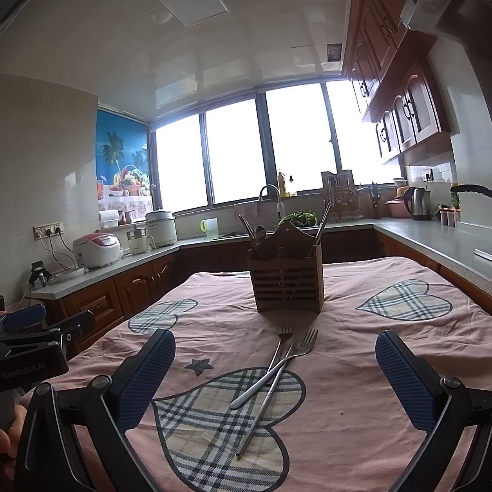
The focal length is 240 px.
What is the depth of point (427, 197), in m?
1.349
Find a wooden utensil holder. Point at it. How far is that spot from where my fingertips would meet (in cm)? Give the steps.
Where the fingertips would meet: pixel (275, 327), depth ≈ 12.9 cm
Wooden utensil holder: pixel (284, 284), depth ≈ 49.3 cm
Ahead = object depth - fingertip depth = 49.3 - 12.9 = 36.4 cm
Right of the fingertips ≈ 2.1 cm
Down from the fingertips ≈ 1.3 cm
Straight-line distance = √(ahead² + right² + down²) = √(36.4² + 2.1² + 1.3²) = 36.5 cm
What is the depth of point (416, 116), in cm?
96.8
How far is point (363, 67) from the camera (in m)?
1.238
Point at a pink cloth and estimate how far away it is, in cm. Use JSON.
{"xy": [350, 440], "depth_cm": 17.6}
